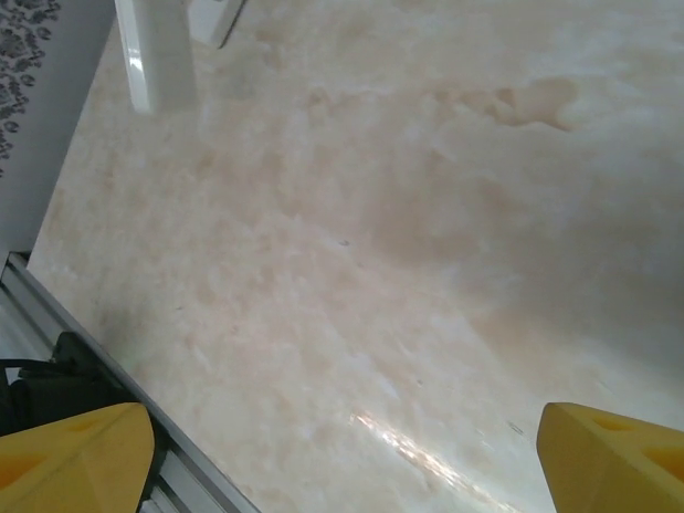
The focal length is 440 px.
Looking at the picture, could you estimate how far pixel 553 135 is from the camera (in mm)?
211

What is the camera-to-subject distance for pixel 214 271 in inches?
13.08

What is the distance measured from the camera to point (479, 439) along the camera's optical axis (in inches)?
8.06

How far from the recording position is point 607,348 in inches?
7.19

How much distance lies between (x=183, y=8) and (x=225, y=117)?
0.094 m

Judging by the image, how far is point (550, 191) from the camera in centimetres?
20.7

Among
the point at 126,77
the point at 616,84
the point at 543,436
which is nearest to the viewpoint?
the point at 543,436

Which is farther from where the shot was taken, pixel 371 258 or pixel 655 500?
pixel 371 258

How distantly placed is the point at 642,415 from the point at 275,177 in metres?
0.251

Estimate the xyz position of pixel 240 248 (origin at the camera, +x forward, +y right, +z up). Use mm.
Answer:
(321, -75, 6)

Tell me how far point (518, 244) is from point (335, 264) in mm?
108

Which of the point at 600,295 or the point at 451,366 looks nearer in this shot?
the point at 600,295

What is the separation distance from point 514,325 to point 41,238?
0.548 meters

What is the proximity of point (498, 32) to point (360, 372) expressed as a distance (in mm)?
202

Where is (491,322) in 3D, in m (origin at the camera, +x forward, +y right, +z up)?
(0.212, 0.073, -0.032)

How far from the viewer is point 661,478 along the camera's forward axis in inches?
2.42

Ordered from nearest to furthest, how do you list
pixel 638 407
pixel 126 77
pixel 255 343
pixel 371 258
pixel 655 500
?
pixel 655 500 → pixel 638 407 → pixel 371 258 → pixel 255 343 → pixel 126 77

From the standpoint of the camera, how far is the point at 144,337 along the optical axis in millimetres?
367

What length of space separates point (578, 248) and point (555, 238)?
1.1 centimetres

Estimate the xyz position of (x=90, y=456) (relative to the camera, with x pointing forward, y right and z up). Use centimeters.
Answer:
(7.2, -4.2, -3.4)

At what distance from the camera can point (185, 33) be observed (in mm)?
277

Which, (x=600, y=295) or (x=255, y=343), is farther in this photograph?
(x=255, y=343)

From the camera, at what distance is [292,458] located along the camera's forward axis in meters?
0.262
